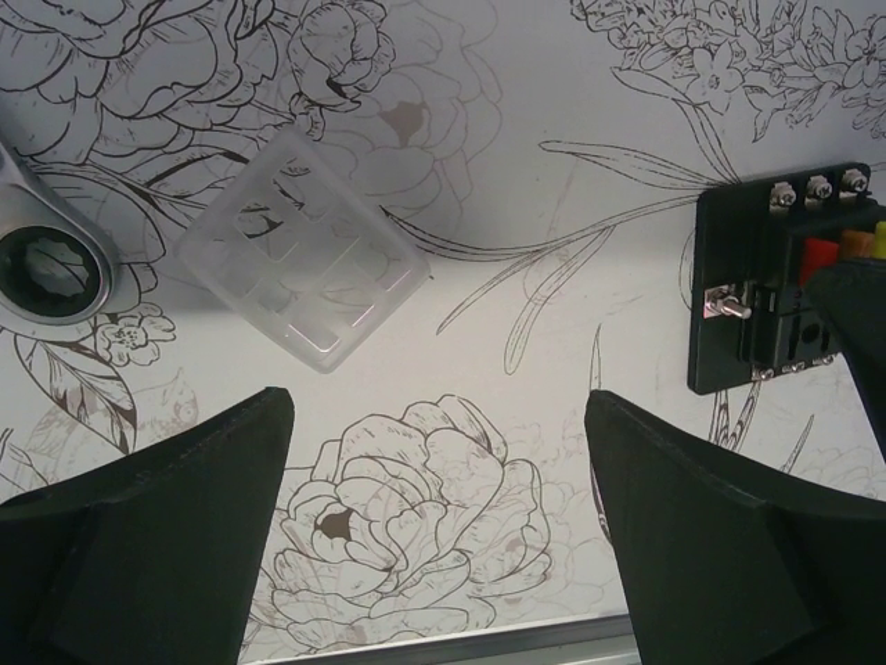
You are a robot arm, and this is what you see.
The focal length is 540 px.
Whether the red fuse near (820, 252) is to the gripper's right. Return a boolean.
True
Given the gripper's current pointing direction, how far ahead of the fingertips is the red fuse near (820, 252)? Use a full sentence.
Counting only the direction the gripper points, the red fuse near (820, 252) is ahead of the jaw tips by 5.9cm.
